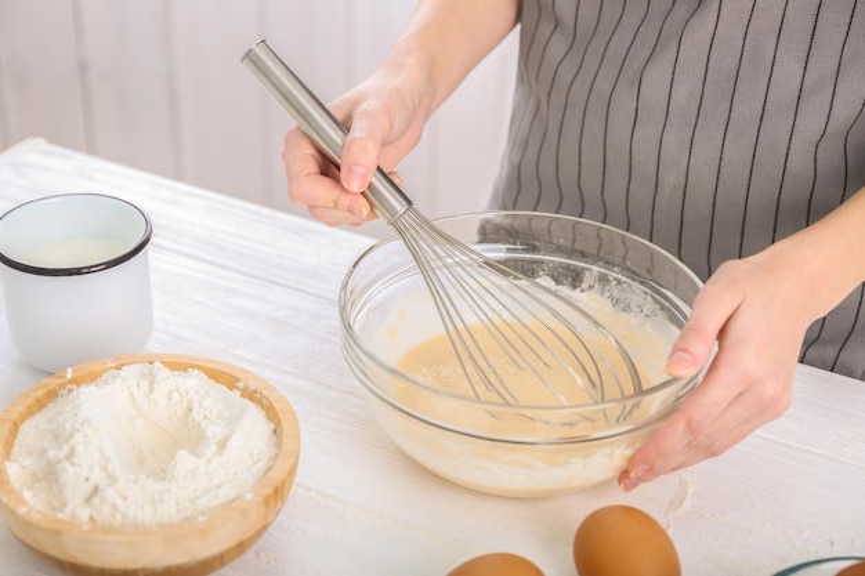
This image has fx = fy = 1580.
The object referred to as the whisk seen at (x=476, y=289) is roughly 11 inches long.
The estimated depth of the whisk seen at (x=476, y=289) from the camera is 39 inches.
